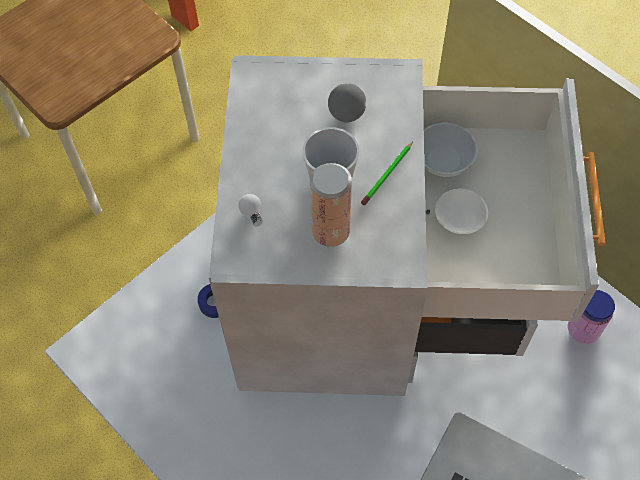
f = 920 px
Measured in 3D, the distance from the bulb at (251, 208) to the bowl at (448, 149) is 0.40 meters.
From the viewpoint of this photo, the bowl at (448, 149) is 1.50 meters away.
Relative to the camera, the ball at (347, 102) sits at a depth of 1.32 meters.
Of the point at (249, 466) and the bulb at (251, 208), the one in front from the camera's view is the bulb at (251, 208).
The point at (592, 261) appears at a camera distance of 1.27 meters.
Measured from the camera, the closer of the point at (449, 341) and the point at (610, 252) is the point at (449, 341).
